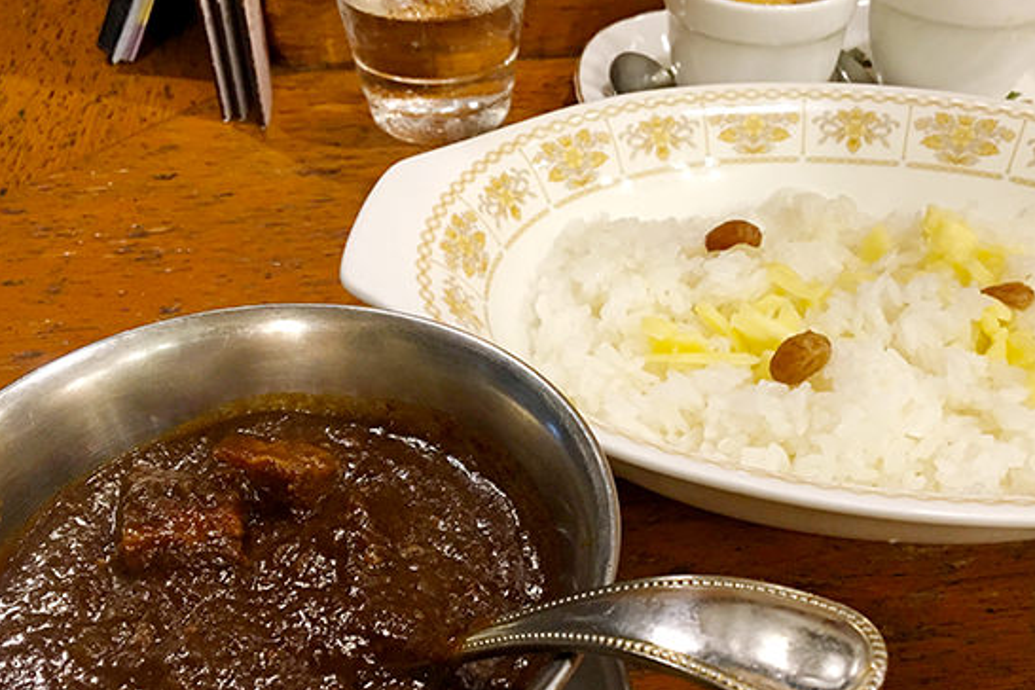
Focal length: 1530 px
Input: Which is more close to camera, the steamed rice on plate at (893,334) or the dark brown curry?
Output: the dark brown curry
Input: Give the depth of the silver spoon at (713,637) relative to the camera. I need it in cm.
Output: 24.4 cm
